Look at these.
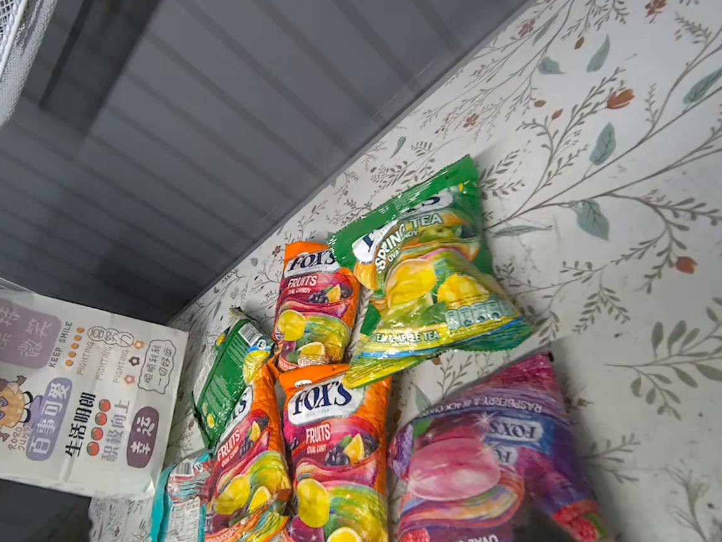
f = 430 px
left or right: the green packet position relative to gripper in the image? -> left
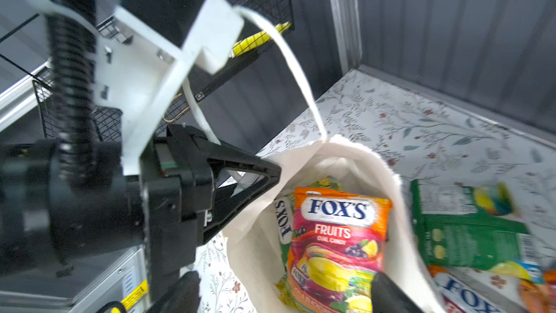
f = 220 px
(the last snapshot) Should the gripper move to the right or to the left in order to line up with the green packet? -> right
